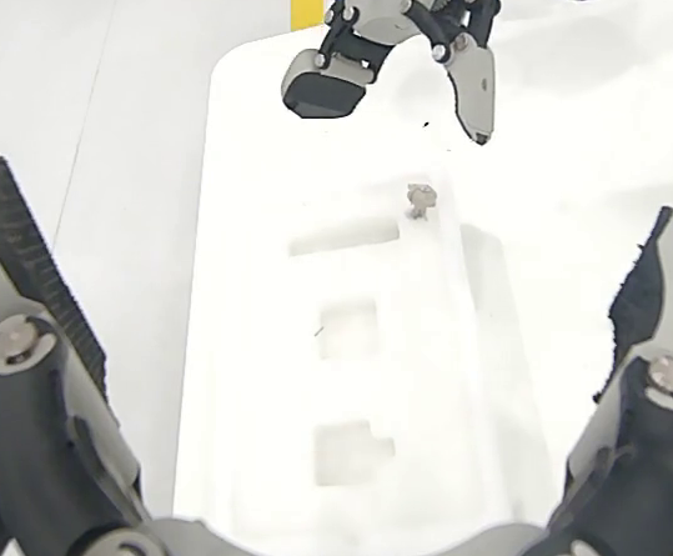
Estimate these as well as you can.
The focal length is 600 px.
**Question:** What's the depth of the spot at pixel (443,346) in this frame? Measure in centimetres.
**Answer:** 45 cm

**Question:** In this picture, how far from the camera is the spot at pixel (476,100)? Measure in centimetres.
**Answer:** 29 cm

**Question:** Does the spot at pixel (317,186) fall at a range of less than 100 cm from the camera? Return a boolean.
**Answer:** true

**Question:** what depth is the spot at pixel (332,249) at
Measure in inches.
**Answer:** 20 in

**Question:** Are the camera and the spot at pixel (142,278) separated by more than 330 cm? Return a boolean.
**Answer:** false

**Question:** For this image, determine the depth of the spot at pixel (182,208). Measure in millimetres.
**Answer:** 1414 mm

